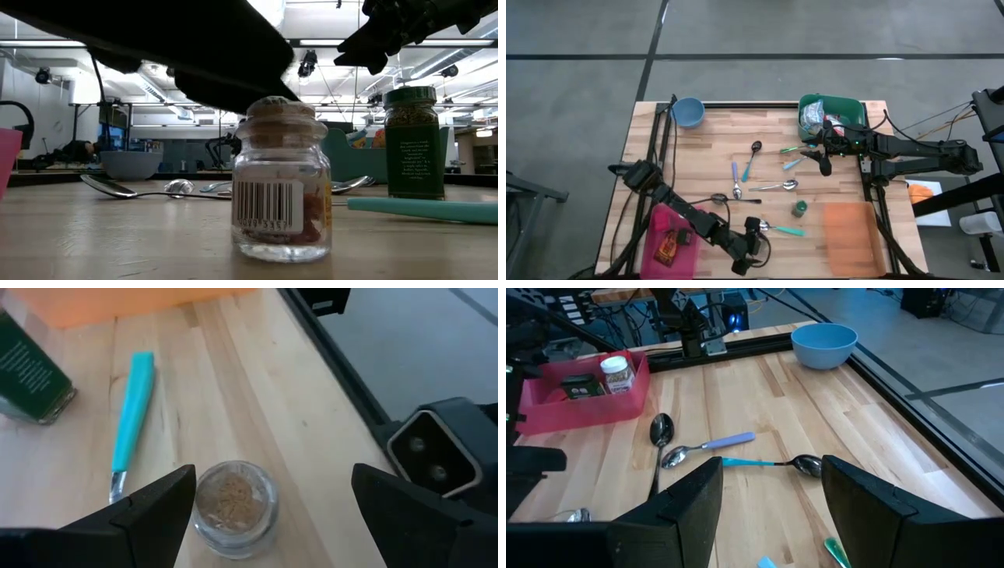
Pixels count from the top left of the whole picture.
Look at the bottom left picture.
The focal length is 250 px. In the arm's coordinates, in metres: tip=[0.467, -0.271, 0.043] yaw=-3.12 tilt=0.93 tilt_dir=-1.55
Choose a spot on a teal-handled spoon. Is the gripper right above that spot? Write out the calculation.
Teal-handled spoon: at (133, 404)
Spot straight below the gripper: (274, 473)
Error right in the image ≈ -0.098 m
Error up in the image ≈ 0.075 m
Image right, in the arm's axes = (cos(yaw), sin(yaw)) = (cos(-3.12), sin(-3.12)) = (-1.000, -0.022)
Image up, in the arm's axes = (-sin(yaw), cos(yaw)) = (0.022, -1.000)
Move = error right × image right + error up × image up = -0.098 × (-1.000, -0.022) + 0.075 × (0.022, -1.000) = (0.100, -0.073) m
New position = tip + move = (0.467, -0.271) + (0.100, -0.073) = (0.567, -0.344) m
Length of the move = √(0.100² + (-0.073)²) = 0.124 m
Lined up (within 0.02 m)? 0.124 ≥ 0.02, so no
